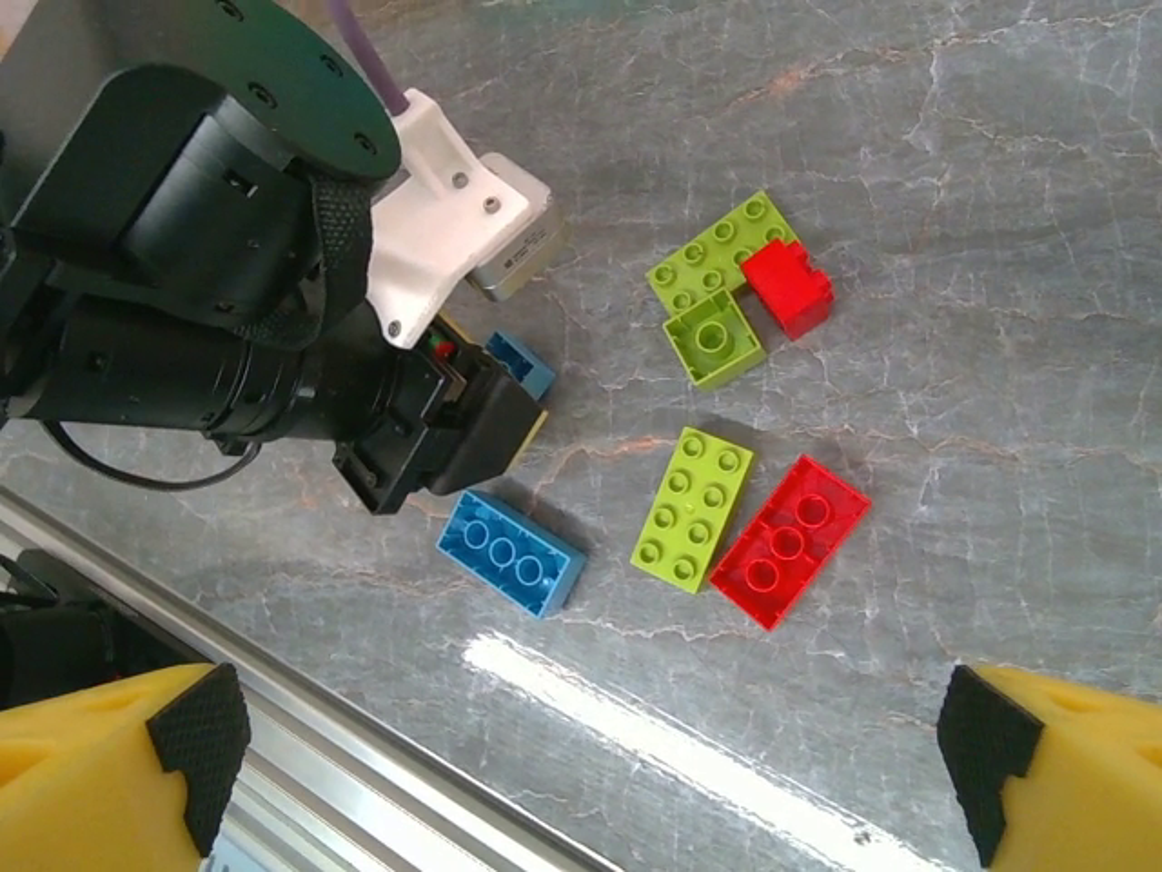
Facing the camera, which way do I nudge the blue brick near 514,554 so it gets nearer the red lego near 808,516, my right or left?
Left
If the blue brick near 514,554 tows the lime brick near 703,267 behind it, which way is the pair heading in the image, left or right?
Left
